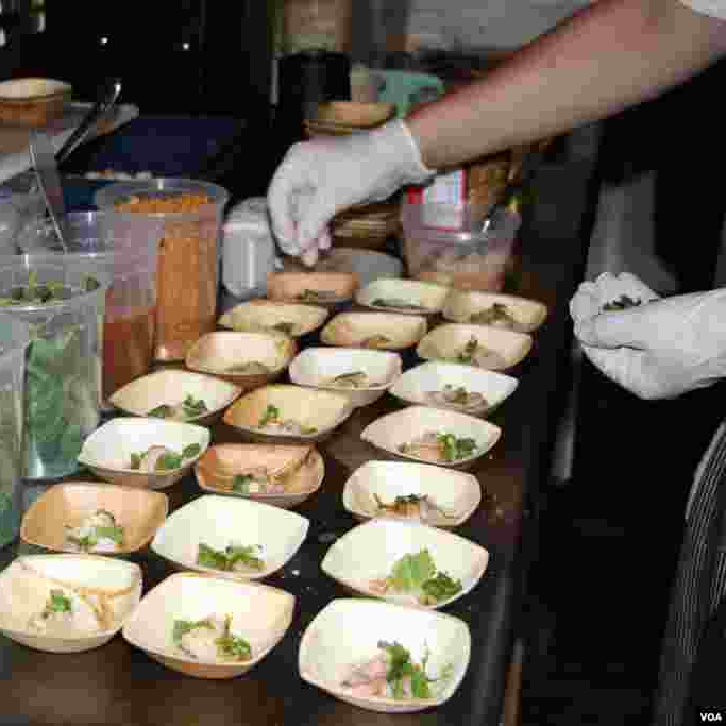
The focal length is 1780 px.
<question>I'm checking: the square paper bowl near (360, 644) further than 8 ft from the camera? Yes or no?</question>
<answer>no</answer>
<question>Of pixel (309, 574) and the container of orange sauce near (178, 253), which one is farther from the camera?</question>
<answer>Ranking the container of orange sauce near (178, 253) and pixel (309, 574) by depth, the farther comes out as the container of orange sauce near (178, 253).</answer>
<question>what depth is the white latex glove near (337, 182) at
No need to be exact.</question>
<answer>The white latex glove near (337, 182) lies at roughly 5 ft from the camera.</answer>
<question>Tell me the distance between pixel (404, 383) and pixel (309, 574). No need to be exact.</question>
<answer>Going straight from pixel (404, 383) to pixel (309, 574) covers 1 ft.</answer>
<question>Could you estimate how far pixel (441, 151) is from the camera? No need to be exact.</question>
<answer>Measured from the camera, pixel (441, 151) is 5 ft away.</answer>
